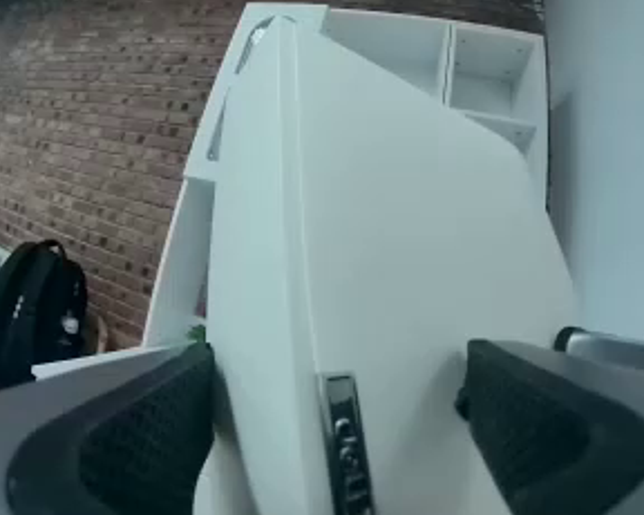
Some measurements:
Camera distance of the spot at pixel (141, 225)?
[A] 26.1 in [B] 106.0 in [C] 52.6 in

C

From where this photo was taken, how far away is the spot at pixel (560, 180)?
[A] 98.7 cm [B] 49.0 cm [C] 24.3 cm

A

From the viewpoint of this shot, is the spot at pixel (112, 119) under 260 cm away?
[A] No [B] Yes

B

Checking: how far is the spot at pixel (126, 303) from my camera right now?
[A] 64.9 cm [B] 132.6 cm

B

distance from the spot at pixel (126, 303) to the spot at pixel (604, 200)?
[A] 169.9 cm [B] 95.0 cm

A

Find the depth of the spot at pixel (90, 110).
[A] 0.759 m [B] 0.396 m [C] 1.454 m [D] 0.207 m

C

